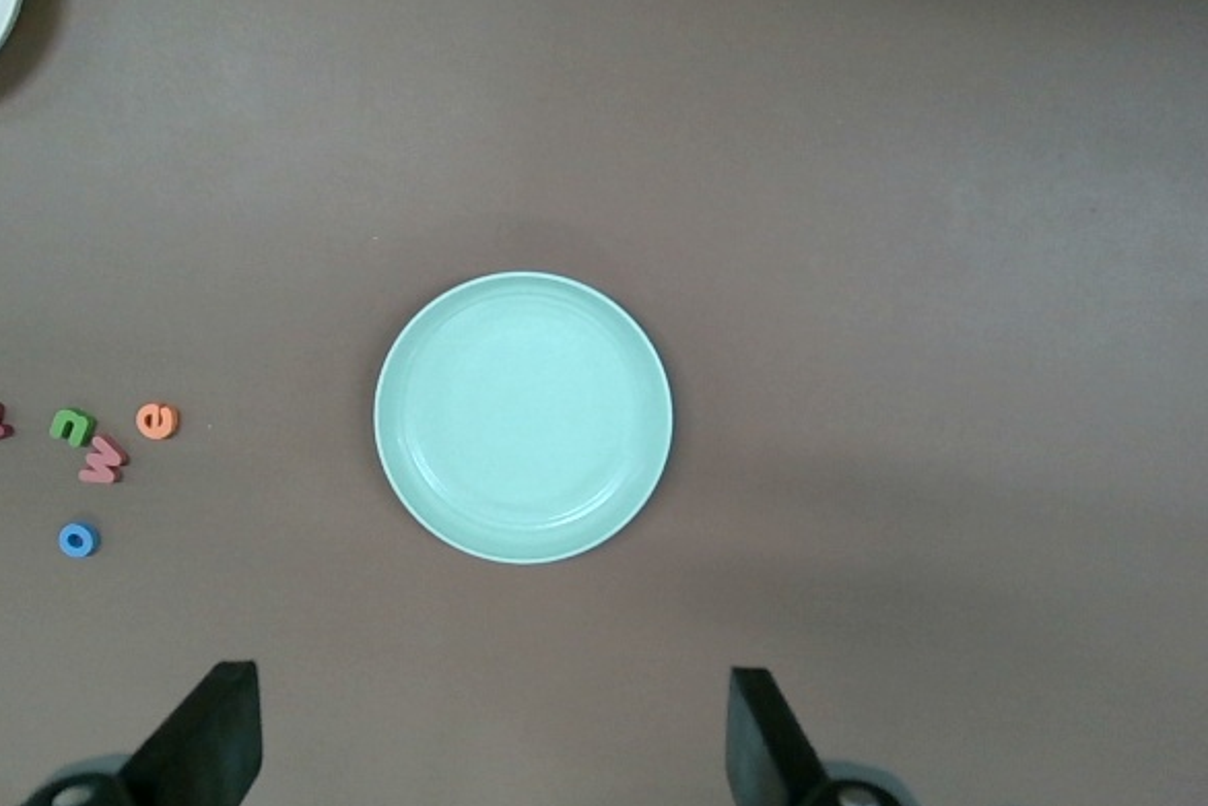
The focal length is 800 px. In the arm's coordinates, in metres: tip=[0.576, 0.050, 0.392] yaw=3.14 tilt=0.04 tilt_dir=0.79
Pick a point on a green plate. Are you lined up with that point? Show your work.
Green plate: at (522, 417)
Spot straight below the gripper: (548, 399)
Offset right in the picture: about -0.018 m
Offset up in the picture: about -0.013 m
Picture right, in the arm's axes = (cos(yaw), sin(yaw)) = (cos(3.14), sin(3.14)) = (-1.000, 0.002)
Picture up, in the arm's axes = (-sin(yaw), cos(yaw)) = (-0.002, -1.000)
Move = offset right * picture right + offset up * picture up = -0.018 * (-1.000, 0.002) + (-0.013) * (-0.002, -1.000) = (0.018, 0.013) m
Target = tip + move = (0.576, 0.050) + (0.018, 0.013) = (0.594, 0.063) m
Distance to move = sqrt(0.018^2 + 0.013^2) = 0.022 m
Lined up (within 0.02 m)? 0.022 >= 0.02, so no
